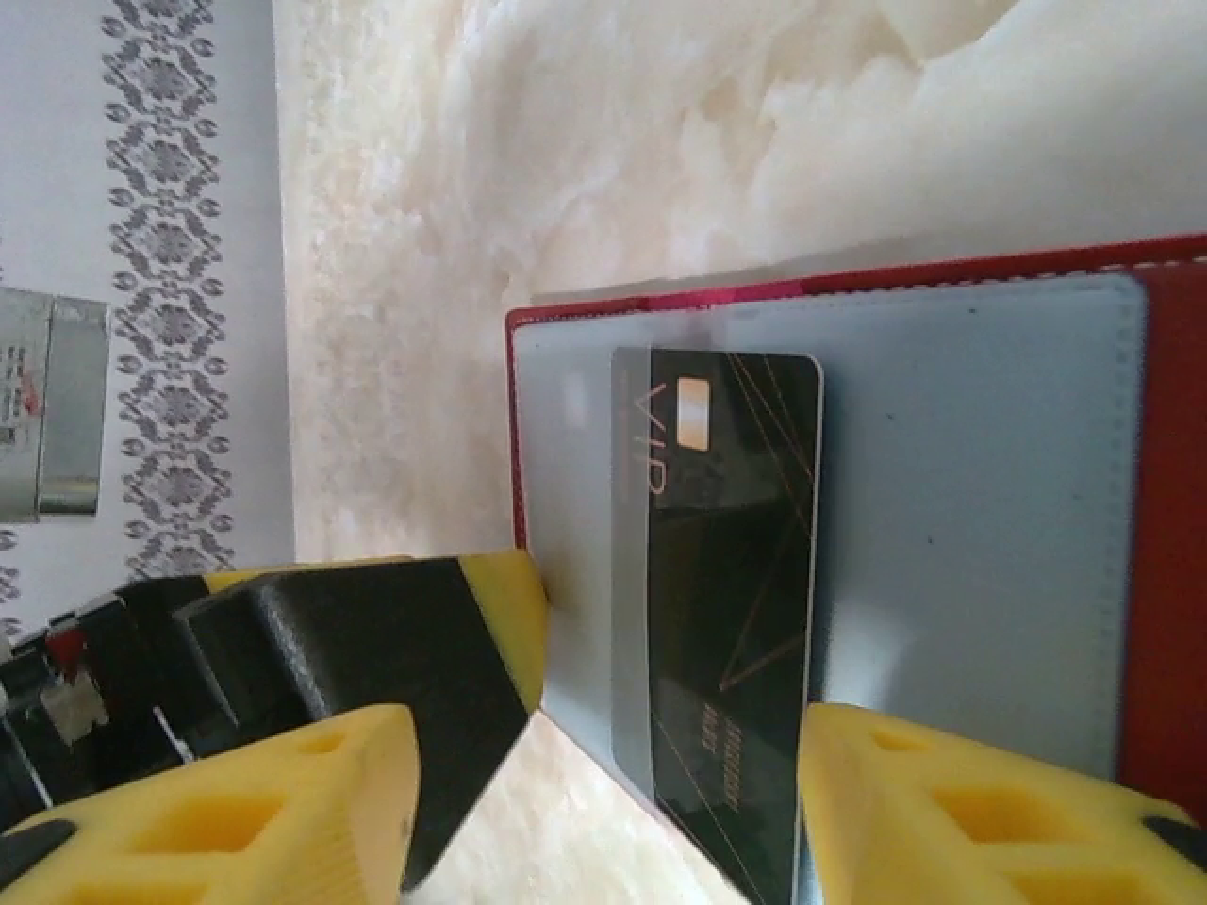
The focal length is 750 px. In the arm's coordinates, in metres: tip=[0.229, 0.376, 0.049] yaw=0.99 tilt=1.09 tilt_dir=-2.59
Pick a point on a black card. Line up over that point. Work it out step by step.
Black card: at (727, 623)
Spot straight below the gripper: (795, 691)
Gap right in the image ≈ -0.016 m
Gap up in the image ≈ 0.006 m
Image right, in the arm's axes = (cos(yaw), sin(yaw)) = (cos(0.99), sin(0.99)) = (0.549, 0.836)
Image up, in the arm's axes = (-sin(yaw), cos(yaw)) = (-0.836, 0.549)
Move = gap right · image right + gap up · image up = -0.016 · (0.549, 0.836) + 0.006 · (-0.836, 0.549) = (-0.014, -0.010) m
Goal = tip + move = (0.229, 0.376) + (-0.014, -0.010) = (0.215, 0.366) m
Distance to move = √((-0.014)² + (-0.010)²) = 0.017 m
Lined up before the move (within 0.02 m)? 0.017 < 0.02, so yes
